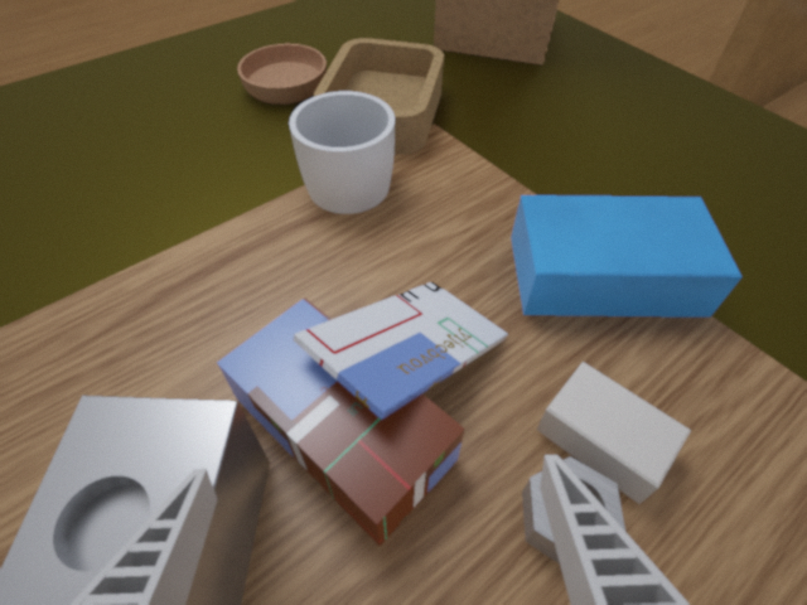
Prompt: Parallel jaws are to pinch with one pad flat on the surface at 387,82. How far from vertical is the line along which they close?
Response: 0 degrees

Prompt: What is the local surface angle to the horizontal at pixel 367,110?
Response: 89 degrees

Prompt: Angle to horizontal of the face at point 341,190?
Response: 85 degrees

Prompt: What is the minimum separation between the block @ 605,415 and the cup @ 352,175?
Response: 15 centimeters

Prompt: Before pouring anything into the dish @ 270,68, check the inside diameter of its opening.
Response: 6 centimeters

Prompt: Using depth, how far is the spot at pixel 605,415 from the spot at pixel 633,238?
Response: 9 centimeters

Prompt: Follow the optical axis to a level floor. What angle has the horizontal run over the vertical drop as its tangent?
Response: 38 degrees

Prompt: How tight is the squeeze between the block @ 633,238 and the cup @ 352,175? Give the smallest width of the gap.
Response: 8 centimeters

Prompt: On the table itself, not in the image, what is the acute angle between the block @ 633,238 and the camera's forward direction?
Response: 90 degrees

